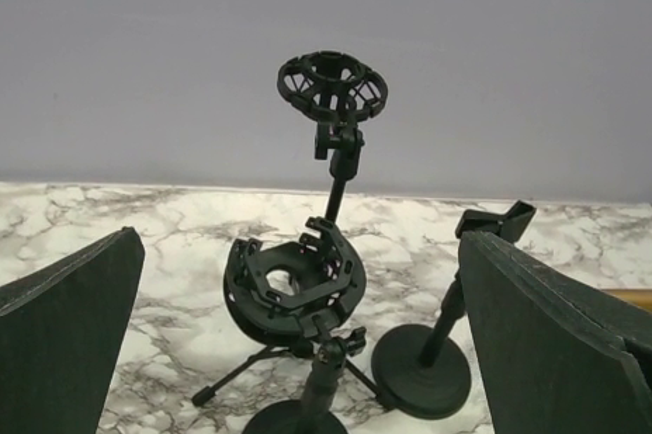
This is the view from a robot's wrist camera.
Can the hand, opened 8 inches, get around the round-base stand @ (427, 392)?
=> yes
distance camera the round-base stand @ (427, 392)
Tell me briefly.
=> Somewhere near 22.3 inches.
